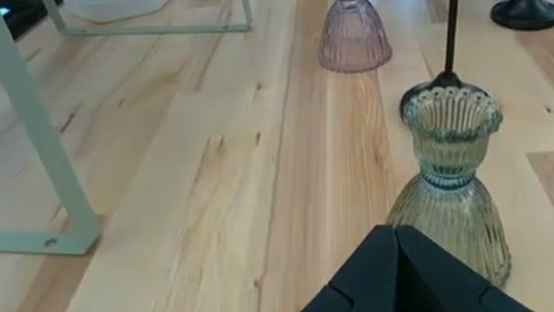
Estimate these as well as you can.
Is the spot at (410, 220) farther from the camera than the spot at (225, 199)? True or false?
false
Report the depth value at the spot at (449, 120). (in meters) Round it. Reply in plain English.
Looks like 0.19 meters.
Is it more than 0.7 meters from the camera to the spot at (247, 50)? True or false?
false
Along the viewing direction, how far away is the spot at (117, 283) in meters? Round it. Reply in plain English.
I'd estimate 0.27 meters.
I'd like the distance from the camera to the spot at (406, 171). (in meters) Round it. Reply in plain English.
About 0.30 meters.
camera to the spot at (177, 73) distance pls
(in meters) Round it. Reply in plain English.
0.47 meters from the camera.
